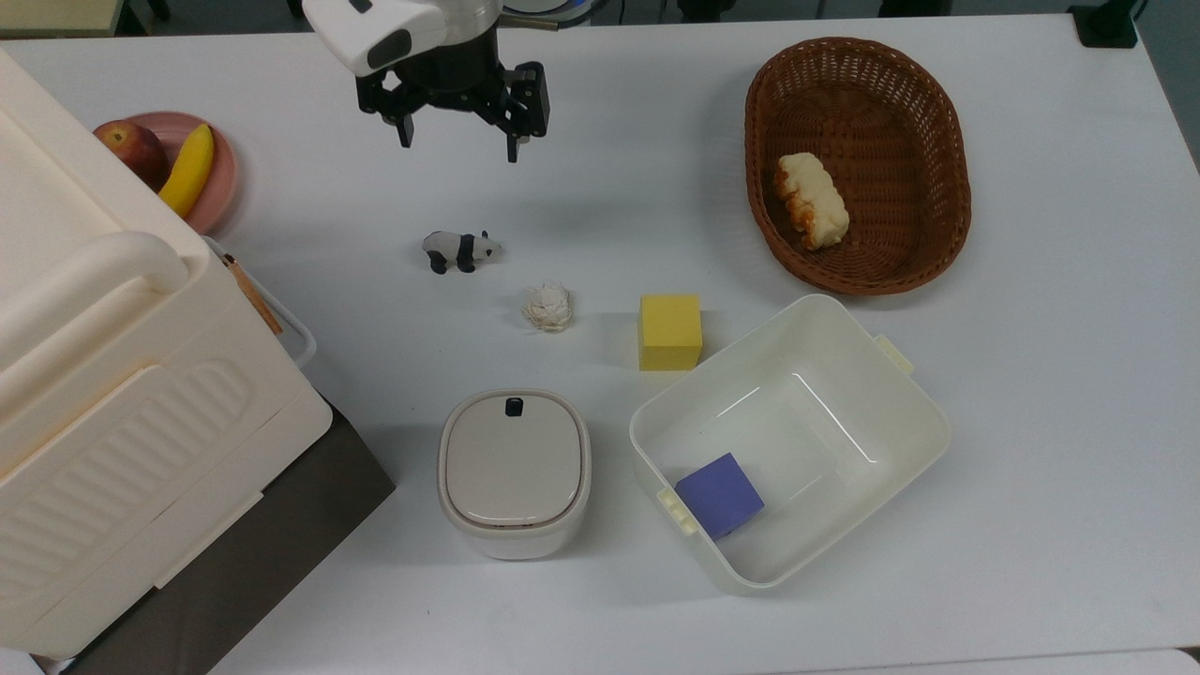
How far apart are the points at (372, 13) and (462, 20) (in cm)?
5.7
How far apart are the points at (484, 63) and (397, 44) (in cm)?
8.2
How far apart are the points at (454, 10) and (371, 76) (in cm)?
13.8
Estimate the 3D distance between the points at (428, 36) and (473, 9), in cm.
3.4
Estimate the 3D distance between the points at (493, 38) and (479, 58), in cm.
2.1
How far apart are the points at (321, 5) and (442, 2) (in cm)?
8.0
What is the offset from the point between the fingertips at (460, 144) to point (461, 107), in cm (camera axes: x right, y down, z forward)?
1.2, -1.5, -6.6
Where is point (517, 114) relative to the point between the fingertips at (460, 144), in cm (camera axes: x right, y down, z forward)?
5.4, -1.5, -4.3
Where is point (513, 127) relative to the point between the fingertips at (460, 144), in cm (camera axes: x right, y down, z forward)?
5.1, -0.2, -5.0
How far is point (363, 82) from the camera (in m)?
0.652
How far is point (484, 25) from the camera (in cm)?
56.3
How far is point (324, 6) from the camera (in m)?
0.534
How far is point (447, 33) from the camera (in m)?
0.550
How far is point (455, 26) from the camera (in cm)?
54.8
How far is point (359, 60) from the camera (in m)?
0.530
